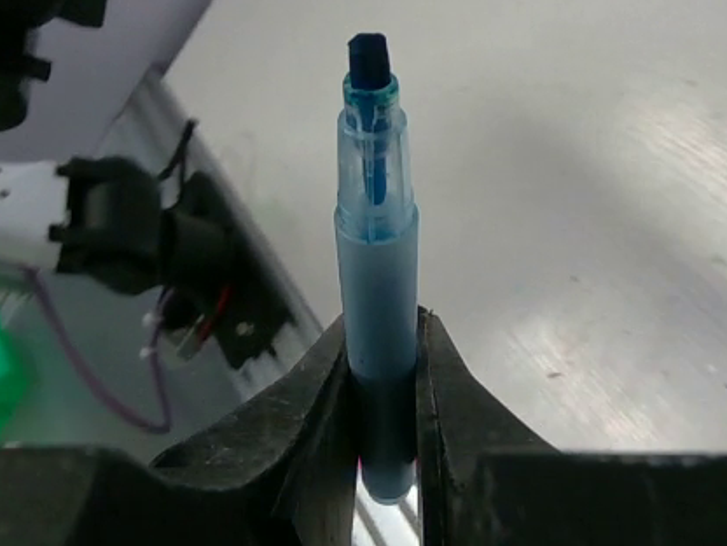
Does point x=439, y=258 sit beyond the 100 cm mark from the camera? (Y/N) N
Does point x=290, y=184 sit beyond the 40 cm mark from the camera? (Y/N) Y
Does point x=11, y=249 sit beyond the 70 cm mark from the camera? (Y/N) N
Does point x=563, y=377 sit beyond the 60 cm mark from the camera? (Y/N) N
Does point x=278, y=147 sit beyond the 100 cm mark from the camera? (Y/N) N
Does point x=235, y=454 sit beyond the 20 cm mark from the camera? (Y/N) N
